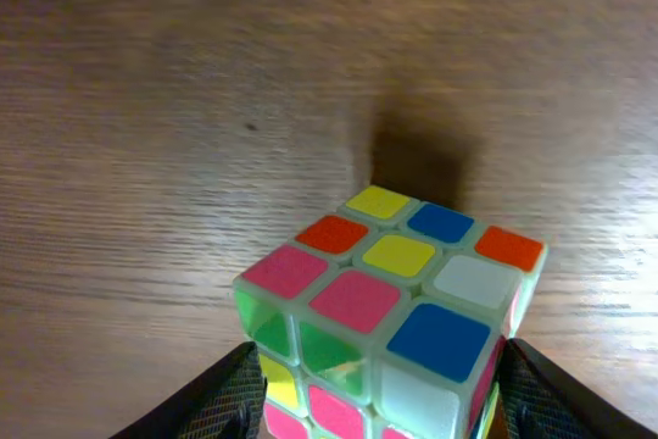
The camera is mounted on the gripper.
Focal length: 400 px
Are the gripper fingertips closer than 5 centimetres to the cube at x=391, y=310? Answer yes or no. Yes
